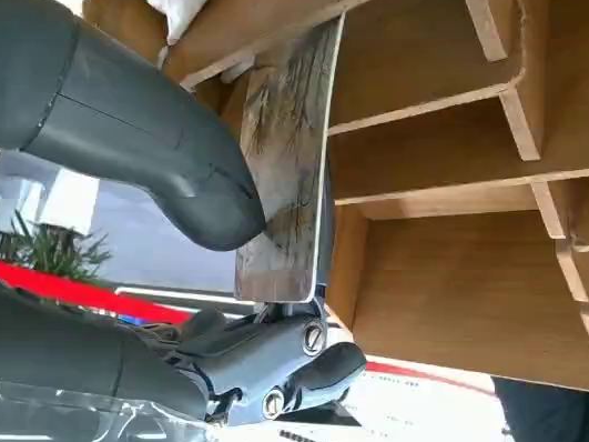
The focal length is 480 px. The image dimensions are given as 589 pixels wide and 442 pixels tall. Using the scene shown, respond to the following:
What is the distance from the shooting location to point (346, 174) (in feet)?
0.49

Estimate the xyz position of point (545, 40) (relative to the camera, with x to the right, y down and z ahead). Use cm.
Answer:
(5.8, -4.2, 11.5)

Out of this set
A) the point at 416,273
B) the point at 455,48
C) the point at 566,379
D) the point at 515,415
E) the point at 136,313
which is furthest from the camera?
the point at 136,313

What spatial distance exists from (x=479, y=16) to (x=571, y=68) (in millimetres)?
35

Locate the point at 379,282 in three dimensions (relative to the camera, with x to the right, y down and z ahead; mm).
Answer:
(37, 28, 215)

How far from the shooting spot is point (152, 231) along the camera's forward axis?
3576 mm

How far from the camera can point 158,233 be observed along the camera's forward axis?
3591mm

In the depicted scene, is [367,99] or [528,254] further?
[528,254]

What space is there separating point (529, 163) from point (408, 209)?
0.10 m

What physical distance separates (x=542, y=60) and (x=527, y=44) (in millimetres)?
13

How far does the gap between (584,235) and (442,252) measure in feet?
0.26

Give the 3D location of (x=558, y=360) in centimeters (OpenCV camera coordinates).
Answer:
(8.7, 4.6, 16.0)

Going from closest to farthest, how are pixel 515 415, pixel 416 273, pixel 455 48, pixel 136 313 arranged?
pixel 455 48 → pixel 416 273 → pixel 515 415 → pixel 136 313

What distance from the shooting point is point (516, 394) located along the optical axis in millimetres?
719

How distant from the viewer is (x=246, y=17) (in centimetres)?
12.3

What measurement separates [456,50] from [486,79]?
0.037ft

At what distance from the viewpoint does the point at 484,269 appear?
0.19 meters

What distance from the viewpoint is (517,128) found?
0.10m

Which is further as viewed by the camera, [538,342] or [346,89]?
[538,342]

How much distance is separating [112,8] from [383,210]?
0.440 ft

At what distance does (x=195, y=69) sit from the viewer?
0.14 m

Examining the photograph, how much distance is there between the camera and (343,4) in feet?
0.33

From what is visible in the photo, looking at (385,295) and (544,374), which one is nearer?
(544,374)
